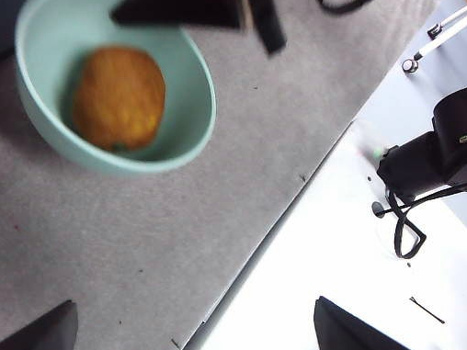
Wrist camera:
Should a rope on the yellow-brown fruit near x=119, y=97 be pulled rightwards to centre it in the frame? yes
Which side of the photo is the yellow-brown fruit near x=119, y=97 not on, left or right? right
